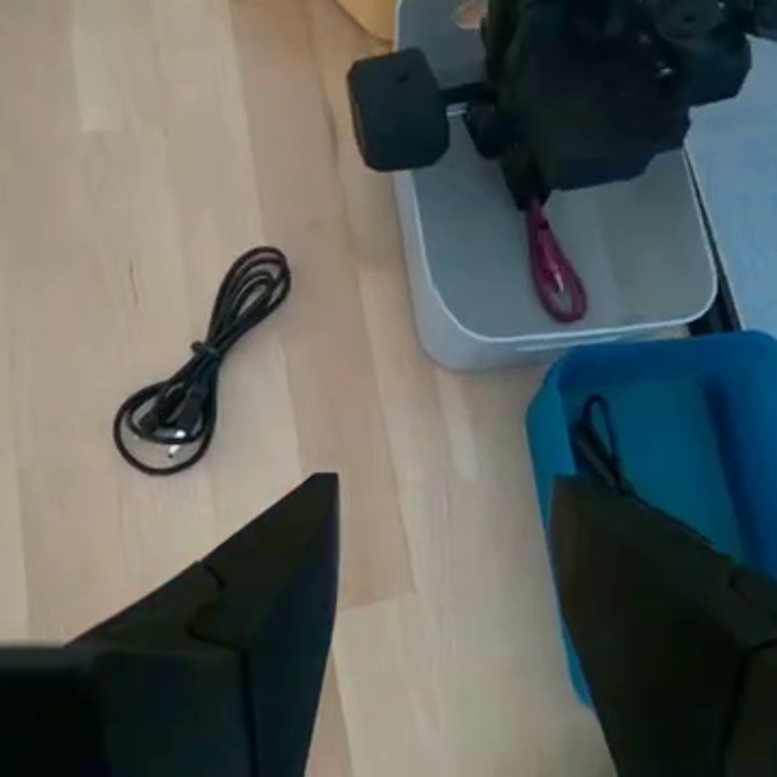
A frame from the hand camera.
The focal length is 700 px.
Looking at this photo, which direction (right or left) should the gripper shift to line up with the white bin @ (646, 273)?
right

Using the blue bin @ (713, 467) as the origin, is the white bin @ (646, 273) up or down along the image's vertical axis?
up

Would moving the gripper to the right take it away from the blue bin @ (713, 467)? Answer yes or no.
no

moving the gripper 8in forward: do the fingertips end up past the white bin @ (646, 273)? Answer yes or no.
no

